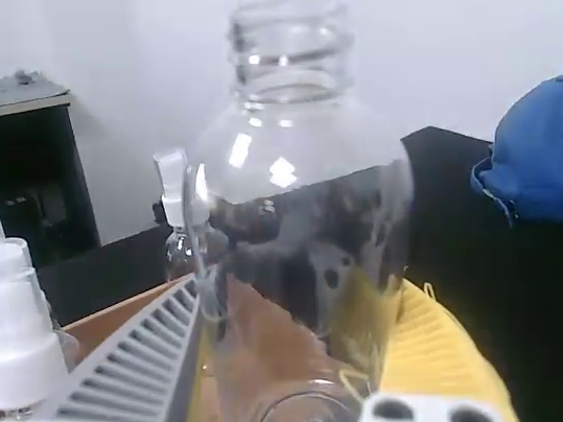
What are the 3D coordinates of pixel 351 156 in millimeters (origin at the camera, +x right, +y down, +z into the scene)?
(13, -10, 87)

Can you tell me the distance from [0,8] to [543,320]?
1828 millimetres

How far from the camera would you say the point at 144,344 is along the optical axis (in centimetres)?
9.5

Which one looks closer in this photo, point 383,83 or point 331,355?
point 331,355

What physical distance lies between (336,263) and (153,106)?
1.381 m

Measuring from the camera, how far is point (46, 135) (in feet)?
5.170

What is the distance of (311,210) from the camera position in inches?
3.36

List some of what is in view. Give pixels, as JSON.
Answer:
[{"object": "clear bottle", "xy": [296, 209]}]

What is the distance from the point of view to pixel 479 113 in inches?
29.33

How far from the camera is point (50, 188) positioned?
1.652 m

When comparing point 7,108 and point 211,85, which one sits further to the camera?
point 7,108

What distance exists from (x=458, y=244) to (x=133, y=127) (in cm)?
123.3

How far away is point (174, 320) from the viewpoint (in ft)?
0.337

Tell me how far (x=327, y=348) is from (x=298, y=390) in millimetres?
11

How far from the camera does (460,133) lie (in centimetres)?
78.3

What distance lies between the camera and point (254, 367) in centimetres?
9.9

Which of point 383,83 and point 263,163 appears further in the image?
point 383,83

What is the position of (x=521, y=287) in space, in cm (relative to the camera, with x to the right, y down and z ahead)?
(19.8, 6.3, 39.8)
